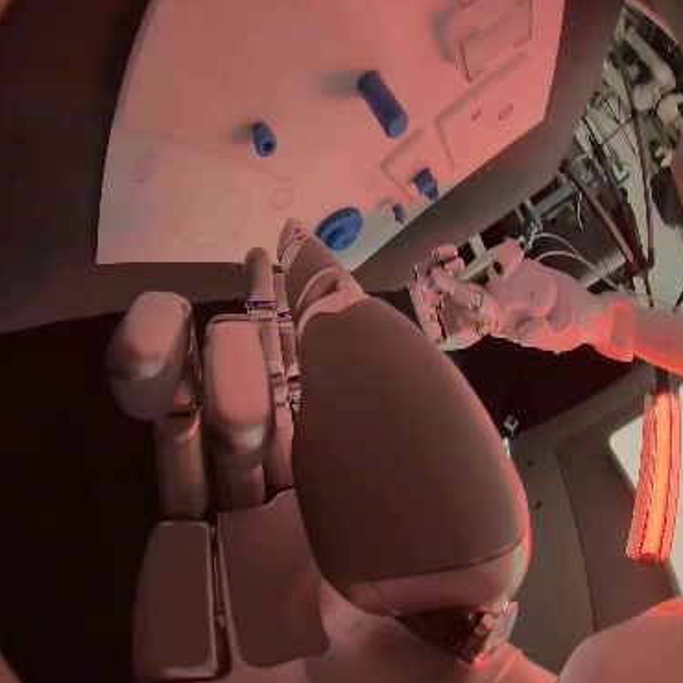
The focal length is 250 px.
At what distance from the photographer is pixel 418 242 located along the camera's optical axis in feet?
1.644

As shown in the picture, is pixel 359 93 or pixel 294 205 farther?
pixel 294 205

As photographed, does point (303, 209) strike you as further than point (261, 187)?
Yes

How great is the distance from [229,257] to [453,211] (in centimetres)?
40.8

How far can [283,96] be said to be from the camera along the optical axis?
0.121 meters

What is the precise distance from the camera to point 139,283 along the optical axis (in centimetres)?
19.2

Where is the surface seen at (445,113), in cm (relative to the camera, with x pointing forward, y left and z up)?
(18.7, -10.0, 17.5)

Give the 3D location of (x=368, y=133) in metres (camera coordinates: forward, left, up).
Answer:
(0.180, -0.022, 0.139)

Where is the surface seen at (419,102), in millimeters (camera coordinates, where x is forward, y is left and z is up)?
(167, -66, 162)

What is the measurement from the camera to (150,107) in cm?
8.3

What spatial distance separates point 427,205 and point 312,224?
20.1 cm

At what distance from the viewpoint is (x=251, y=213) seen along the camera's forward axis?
202 mm

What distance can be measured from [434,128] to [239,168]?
0.611ft

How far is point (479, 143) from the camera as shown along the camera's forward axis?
243 millimetres

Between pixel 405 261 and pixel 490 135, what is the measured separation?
348 mm

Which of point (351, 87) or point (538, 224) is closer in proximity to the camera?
point (351, 87)

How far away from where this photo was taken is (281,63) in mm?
102

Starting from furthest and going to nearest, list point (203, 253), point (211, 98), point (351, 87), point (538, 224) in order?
point (538, 224) > point (203, 253) > point (351, 87) > point (211, 98)

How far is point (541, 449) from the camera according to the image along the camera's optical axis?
7.150 ft

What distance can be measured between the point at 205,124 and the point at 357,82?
0.100m

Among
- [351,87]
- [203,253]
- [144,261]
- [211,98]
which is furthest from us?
[203,253]

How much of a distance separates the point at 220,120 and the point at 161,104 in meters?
0.037

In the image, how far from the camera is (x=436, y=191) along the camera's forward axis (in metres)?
0.281
